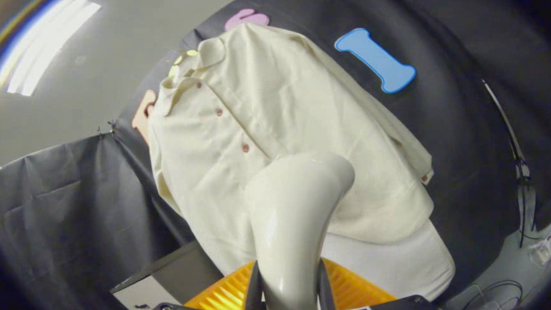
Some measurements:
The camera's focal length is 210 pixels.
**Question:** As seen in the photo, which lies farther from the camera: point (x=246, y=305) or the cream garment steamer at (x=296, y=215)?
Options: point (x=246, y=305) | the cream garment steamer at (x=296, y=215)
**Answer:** the cream garment steamer at (x=296, y=215)

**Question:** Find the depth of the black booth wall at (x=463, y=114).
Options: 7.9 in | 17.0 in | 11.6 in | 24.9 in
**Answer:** 17.0 in

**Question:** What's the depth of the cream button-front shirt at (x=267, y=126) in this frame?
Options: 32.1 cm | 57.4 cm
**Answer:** 32.1 cm

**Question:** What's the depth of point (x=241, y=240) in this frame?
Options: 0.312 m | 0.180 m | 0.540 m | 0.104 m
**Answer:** 0.312 m

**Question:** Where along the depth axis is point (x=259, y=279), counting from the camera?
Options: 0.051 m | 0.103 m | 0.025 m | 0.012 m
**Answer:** 0.103 m

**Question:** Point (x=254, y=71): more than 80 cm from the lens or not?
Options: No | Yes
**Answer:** No

